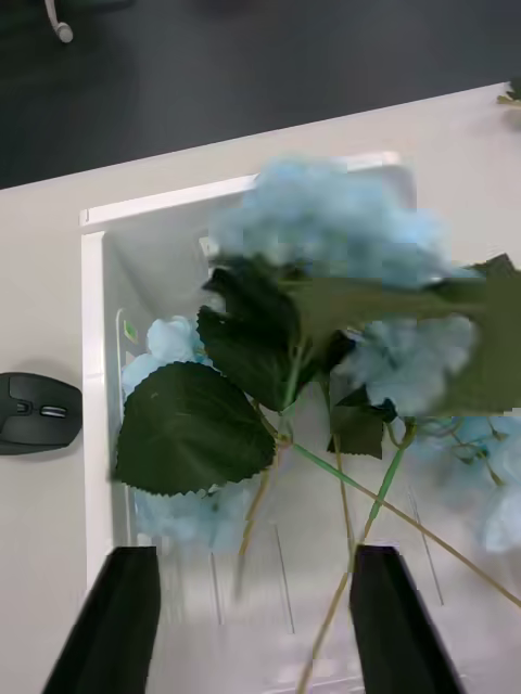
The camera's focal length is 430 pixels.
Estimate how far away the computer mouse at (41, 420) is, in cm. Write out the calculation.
Actual size ≈ 6.5 cm
Endpoints: (41, 375), (41, 451)
Apparent size = 451 − 375 = 76 px
Distance = focal length × actual size ÷ apparent size = 430 × 6.5 ÷ 76 = 36.8 cm
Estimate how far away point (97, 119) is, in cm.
158.9
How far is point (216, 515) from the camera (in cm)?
31.5
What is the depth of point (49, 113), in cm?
161.9
